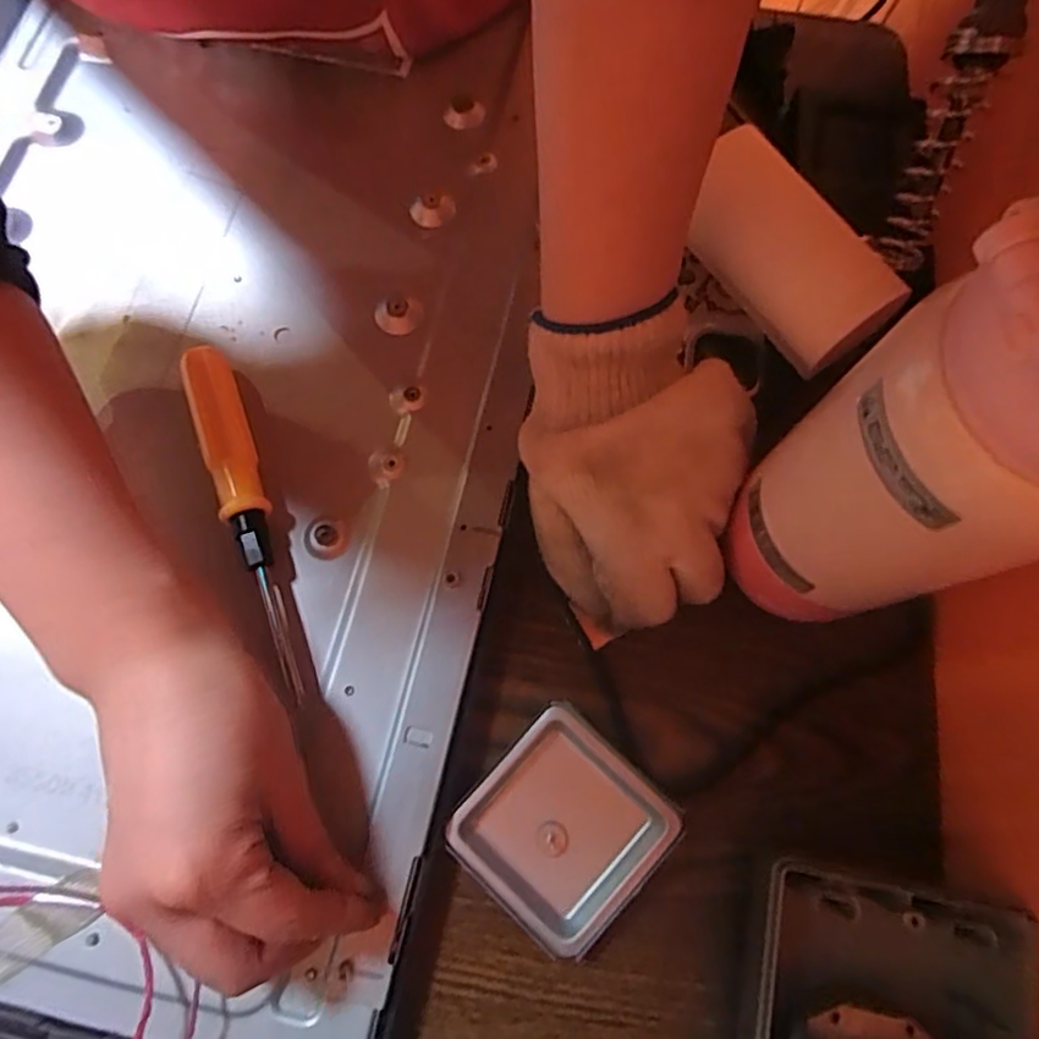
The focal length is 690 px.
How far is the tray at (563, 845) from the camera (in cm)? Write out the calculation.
Edge pixels: (491, 770), (629, 903)
True size ≈ 7.5 cm
Apparent size = √((629 - 491)² + (903 - 770)²) = 192 px
Depth = focal length · true size / apparent size = 690 · 7.5 / 192 = 27.0 cm
